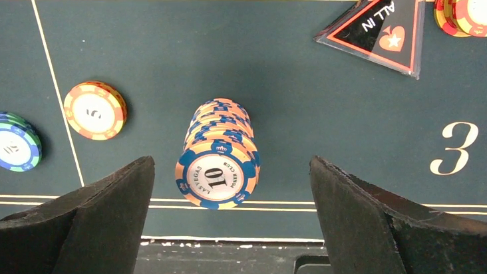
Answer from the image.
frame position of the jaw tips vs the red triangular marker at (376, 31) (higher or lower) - Lower.
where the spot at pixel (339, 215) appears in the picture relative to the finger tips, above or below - Below.
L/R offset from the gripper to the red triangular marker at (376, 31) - Right 8.5 centimeters.
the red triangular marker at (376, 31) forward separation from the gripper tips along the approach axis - 7.2 centimeters.
